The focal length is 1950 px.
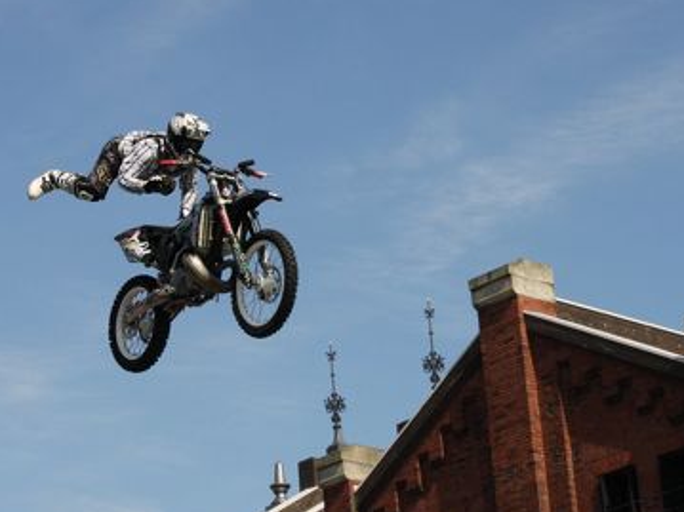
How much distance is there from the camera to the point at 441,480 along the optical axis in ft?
120

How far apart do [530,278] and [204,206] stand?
20164 mm

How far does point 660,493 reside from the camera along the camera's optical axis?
32.5 metres

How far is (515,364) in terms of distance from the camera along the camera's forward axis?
35104 mm

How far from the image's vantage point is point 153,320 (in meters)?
18.1

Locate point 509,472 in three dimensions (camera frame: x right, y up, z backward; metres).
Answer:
(2.99, -3.87, -34.74)

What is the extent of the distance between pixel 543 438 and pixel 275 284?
19.2 m

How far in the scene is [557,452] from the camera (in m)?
34.2

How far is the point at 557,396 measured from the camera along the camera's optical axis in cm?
3461

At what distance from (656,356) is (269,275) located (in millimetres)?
17690

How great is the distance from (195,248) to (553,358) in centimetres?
1909

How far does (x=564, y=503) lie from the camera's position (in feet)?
111

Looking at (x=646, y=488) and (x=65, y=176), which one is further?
(x=646, y=488)

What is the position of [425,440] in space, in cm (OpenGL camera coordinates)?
(158, -349, -3678)

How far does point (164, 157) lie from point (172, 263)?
106 cm

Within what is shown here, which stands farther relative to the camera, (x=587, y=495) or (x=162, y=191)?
(x=587, y=495)

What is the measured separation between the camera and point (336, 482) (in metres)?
37.9

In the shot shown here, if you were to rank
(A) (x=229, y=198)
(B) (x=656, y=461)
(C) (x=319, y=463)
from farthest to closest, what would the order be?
1. (C) (x=319, y=463)
2. (B) (x=656, y=461)
3. (A) (x=229, y=198)

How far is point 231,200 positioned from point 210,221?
0.83ft

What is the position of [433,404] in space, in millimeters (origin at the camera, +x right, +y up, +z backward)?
(1711, -2781, -36476)

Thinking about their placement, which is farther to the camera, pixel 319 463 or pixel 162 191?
pixel 319 463

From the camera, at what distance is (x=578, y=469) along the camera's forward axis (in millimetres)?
34008

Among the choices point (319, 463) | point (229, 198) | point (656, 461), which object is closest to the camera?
point (229, 198)
